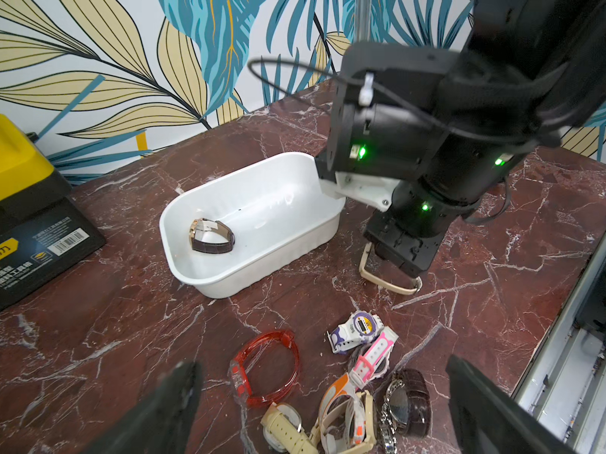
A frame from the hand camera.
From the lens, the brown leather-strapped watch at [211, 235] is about 39cm away.
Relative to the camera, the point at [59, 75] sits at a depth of 47cm.
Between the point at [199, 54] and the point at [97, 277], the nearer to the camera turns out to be the point at [97, 277].
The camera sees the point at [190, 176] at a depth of 53cm.
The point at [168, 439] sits 8cm from the camera.
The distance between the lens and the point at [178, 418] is 9cm.
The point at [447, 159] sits 16cm from the camera.
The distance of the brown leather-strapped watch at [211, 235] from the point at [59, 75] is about 39cm.
